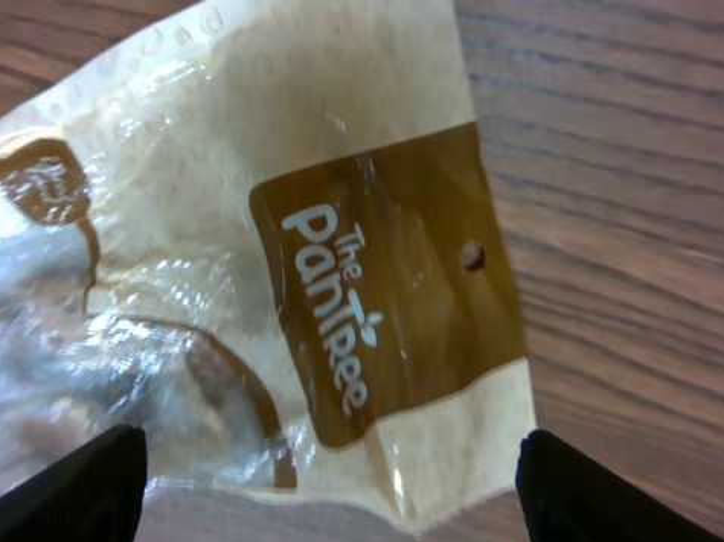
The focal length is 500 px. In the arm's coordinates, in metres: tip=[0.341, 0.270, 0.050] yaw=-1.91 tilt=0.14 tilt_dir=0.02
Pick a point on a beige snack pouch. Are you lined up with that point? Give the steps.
Beige snack pouch: at (229, 191)
Where the gripper would land: (344, 346)
Gap right in the image ≈ -0.031 m
Gap up in the image ≈ 0.043 m
Image right, in the arm's axes = (cos(yaw), sin(yaw)) = (cos(-1.91), sin(-1.91)) = (-0.333, -0.943)
Image up, in the arm's axes = (-sin(yaw), cos(yaw)) = (0.943, -0.333)
Move = gap right · image right + gap up · image up = -0.031 · (-0.333, -0.943) + 0.043 · (0.943, -0.333) = (0.051, 0.015) m
New position = tip + move = (0.341, 0.270) + (0.051, 0.015) = (0.392, 0.285) m
Length of the move = √(0.051² + 0.015²) = 0.053 m
Lined up (within 0.02 m)? 0.053 ≥ 0.02, so no
